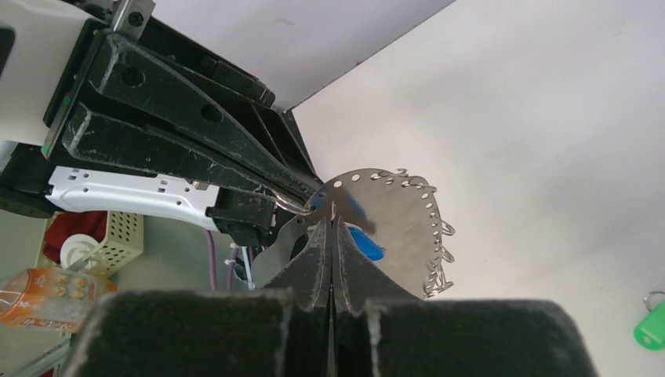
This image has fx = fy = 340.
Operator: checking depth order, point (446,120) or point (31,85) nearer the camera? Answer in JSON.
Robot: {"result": "point (31,85)"}
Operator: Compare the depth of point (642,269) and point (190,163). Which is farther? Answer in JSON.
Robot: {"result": "point (642,269)"}
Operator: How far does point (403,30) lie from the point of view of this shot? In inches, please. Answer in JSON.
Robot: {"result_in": 26.7}
